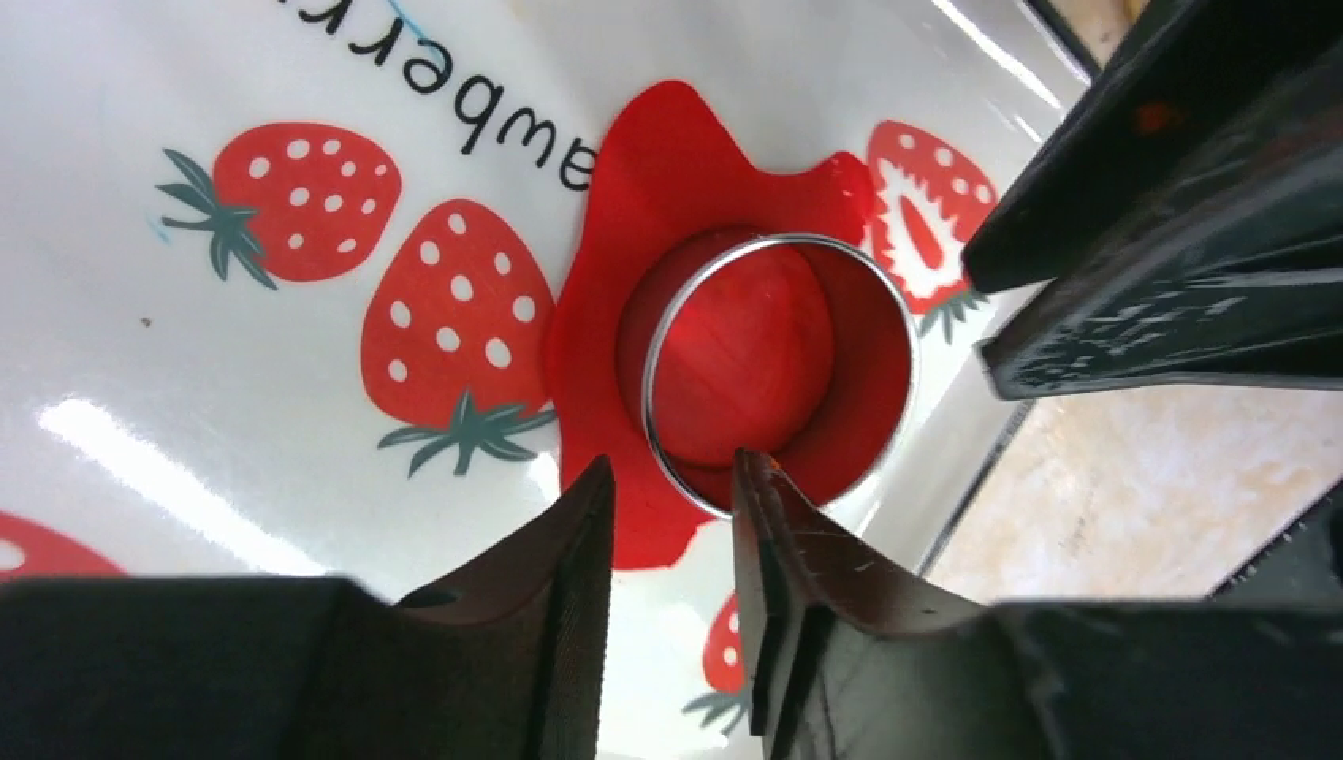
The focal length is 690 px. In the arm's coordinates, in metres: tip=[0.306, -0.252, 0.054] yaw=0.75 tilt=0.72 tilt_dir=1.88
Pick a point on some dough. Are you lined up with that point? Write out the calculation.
Dough: at (634, 238)
Going straight down, the gripper lands at: (662, 449)
Error right in the image ≈ -0.001 m
Error up in the image ≈ 0.049 m
Image right, in the arm's axes = (cos(yaw), sin(yaw)) = (cos(0.75), sin(0.75)) = (0.732, 0.682)
Image up, in the arm's axes = (-sin(yaw), cos(yaw)) = (-0.682, 0.732)
Move = error right * image right + error up * image up = -0.001 * (0.732, 0.682) + 0.049 * (-0.682, 0.732) = (-0.034, 0.035) m
Target = tip + move = (0.306, -0.252) + (-0.034, 0.035) = (0.272, -0.217) m
Distance to move = sqrt((-0.034)^2 + 0.035^2) = 0.049 m
Lined up (within 0.02 m)? 0.049 >= 0.02, so no
